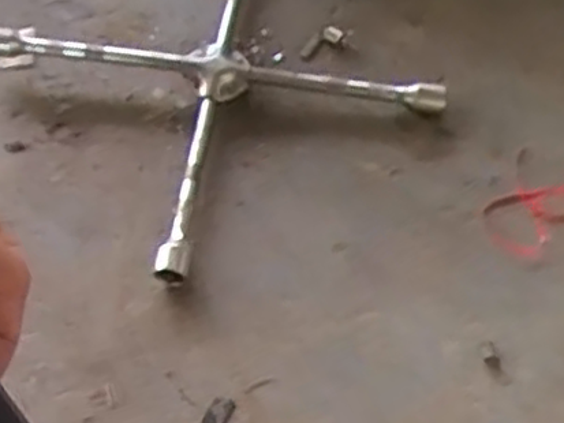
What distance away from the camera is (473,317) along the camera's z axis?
75.1 centimetres

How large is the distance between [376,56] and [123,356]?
0.400 meters

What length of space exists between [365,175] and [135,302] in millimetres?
241

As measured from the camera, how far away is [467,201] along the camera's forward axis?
0.810 meters

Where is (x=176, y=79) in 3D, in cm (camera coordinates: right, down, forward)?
(-10.2, -12.8, 85.2)

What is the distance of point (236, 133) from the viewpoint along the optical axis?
0.827m

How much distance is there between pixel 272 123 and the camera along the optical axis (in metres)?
0.838

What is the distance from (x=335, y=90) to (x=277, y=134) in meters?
0.071

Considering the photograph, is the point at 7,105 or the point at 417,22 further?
the point at 417,22

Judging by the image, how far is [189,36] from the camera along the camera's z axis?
2.955 ft

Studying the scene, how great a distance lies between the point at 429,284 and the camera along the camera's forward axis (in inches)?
30.16

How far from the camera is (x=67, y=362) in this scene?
0.719 metres

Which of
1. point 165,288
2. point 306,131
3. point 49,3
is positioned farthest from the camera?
point 49,3

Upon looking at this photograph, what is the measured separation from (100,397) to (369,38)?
0.454m

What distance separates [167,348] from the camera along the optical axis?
2.393 feet

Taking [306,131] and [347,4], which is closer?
[306,131]

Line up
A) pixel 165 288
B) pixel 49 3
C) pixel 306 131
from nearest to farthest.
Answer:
pixel 165 288 < pixel 306 131 < pixel 49 3

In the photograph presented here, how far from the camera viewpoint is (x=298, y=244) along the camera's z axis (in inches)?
30.55

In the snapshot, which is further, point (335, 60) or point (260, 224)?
point (335, 60)

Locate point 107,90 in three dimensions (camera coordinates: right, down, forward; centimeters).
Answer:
(-17.4, -12.0, 87.2)

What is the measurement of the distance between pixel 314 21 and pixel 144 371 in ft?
1.365

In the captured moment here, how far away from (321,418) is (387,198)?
0.695 feet

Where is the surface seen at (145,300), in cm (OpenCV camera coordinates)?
(-11.6, 7.6, 74.5)
